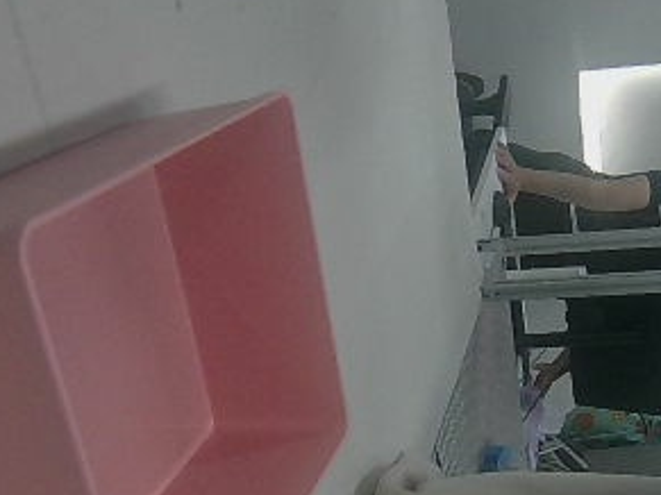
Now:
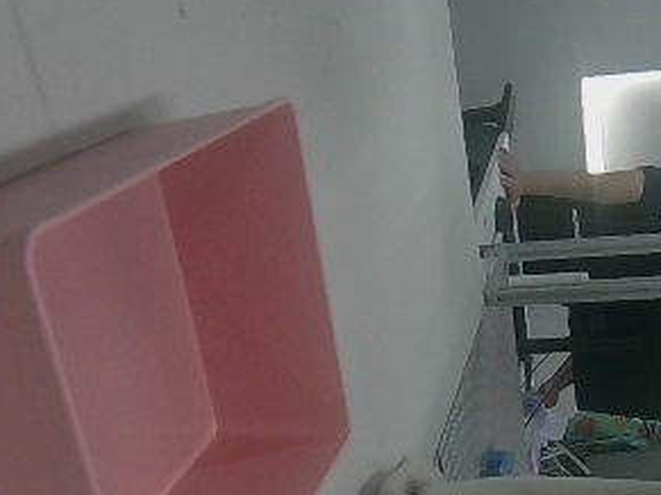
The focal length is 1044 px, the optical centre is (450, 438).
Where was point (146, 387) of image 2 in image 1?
[142, 382]
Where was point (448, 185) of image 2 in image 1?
[446, 179]
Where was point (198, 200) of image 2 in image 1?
[195, 195]
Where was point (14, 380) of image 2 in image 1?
[9, 376]
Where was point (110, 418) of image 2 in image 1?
[106, 414]
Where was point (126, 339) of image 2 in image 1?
[122, 334]
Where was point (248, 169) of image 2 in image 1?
[245, 162]
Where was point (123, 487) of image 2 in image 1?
[120, 483]
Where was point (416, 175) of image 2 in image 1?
[414, 169]
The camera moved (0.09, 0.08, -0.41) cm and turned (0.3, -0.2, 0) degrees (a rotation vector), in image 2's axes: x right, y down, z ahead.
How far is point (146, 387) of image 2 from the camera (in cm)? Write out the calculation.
Same point in image 1: (142, 382)
Lens distortion: small
With the camera's turn undone = (142, 382) rotated by (-0.3, 0.2, 0) degrees = (146, 388)
Disparity in y = 388 - 387 = 1 px, too small to triangulate
Depth by eye ~ 66.8 cm
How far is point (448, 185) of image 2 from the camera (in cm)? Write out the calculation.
Same point in image 1: (446, 179)
Lens distortion: small
With the camera's turn undone = (446, 179) rotated by (-0.3, 0.2, 0) degrees = (450, 185)
Disparity in x = 450 - 448 = 2 px, too small to triangulate
Depth by eye ~ 161.9 cm
